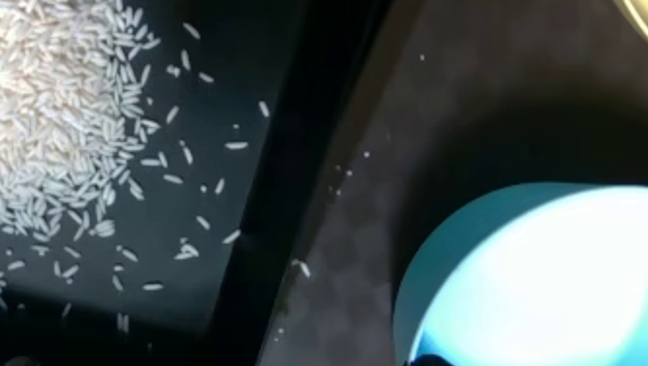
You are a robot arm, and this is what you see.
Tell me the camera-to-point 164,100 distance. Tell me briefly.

Somewhere near 20.5cm.

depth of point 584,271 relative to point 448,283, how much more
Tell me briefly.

Something like 6.1cm.

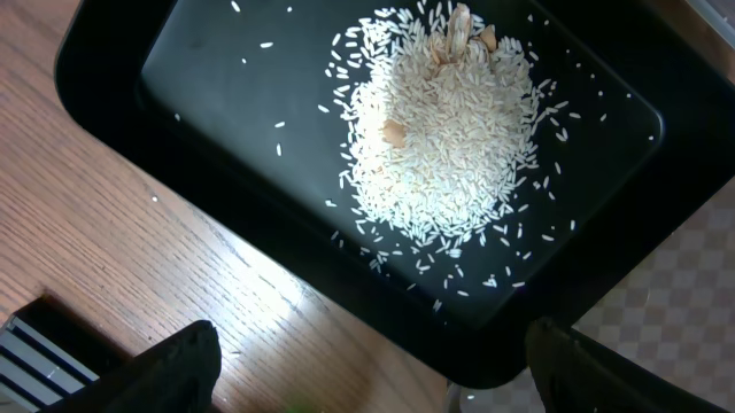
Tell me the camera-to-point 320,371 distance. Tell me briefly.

Somewhere near 25.6cm.

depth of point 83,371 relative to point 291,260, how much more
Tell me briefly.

Something like 5.0cm.

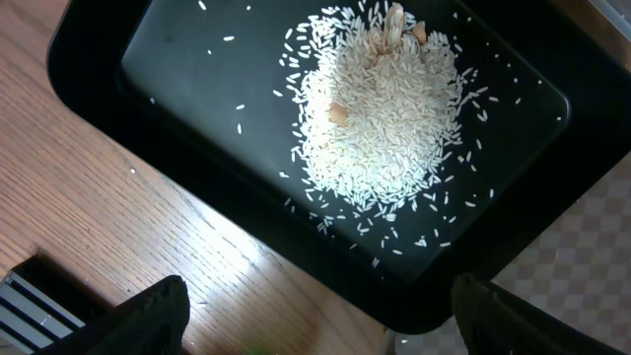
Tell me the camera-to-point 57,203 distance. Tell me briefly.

Somewhere near 23.4cm.

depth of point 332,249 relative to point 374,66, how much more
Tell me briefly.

Something like 3.5cm.

